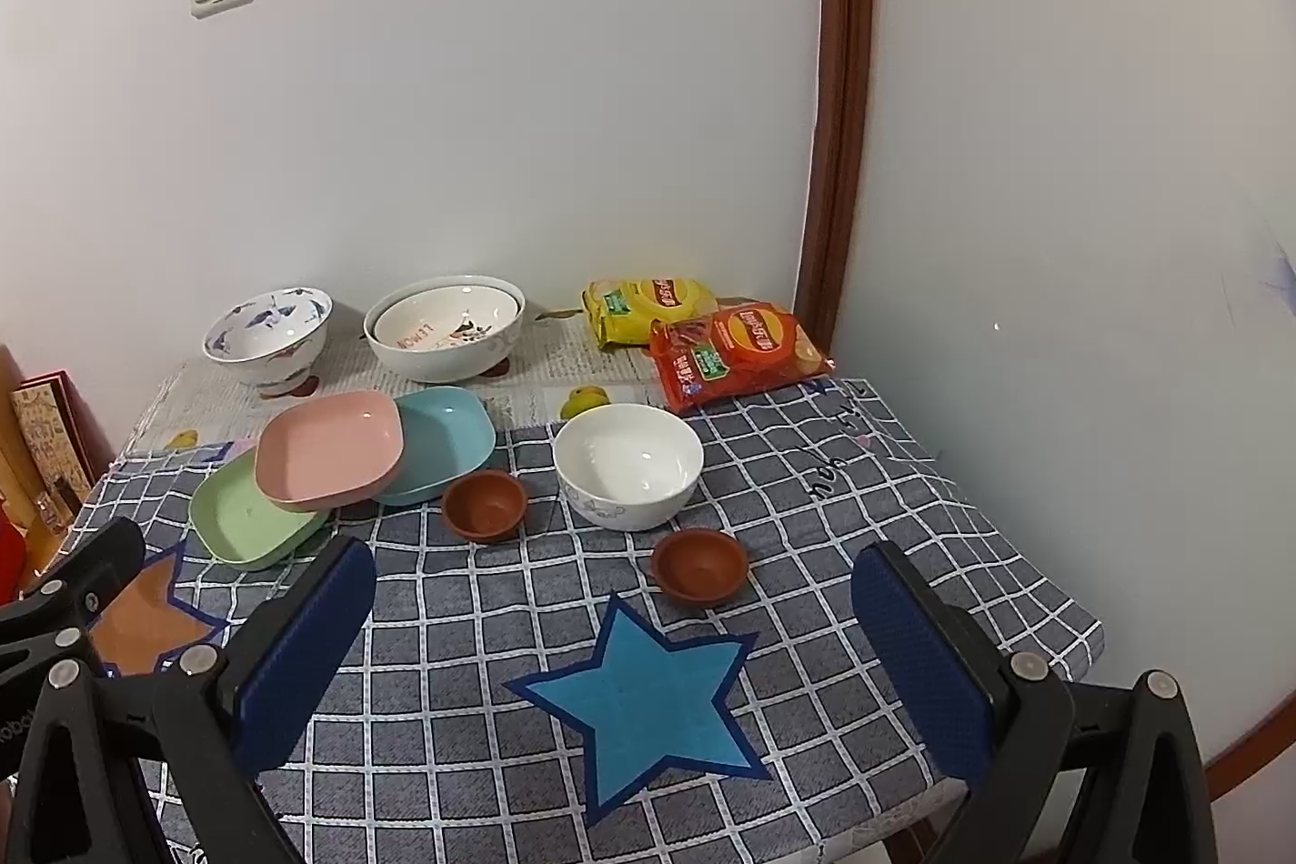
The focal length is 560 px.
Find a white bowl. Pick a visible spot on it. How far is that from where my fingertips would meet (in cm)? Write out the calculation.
Where the fingertips would meet: at (619, 537), depth ≈ 12.9 cm
White bowl: at (630, 462), depth ≈ 49.9 cm
Ahead = object depth − fingertip depth = 49.9 − 12.9 = 37.0 cm
Right of the fingertips ≈ 1.3 cm
Down from the fingertips ≈ 3.5 cm
Total distance = √(ahead² + right² + down²) = √(37.0² + 1.3² + 3.5²) = 37.2 cm
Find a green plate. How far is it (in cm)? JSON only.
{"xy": [241, 527], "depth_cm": 43.4}
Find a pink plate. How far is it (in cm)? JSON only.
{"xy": [332, 450], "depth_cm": 47.9}
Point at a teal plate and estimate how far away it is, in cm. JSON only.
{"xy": [448, 434], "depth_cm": 54.9}
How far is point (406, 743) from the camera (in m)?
0.294
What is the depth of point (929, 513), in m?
0.451
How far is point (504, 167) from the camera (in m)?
0.668
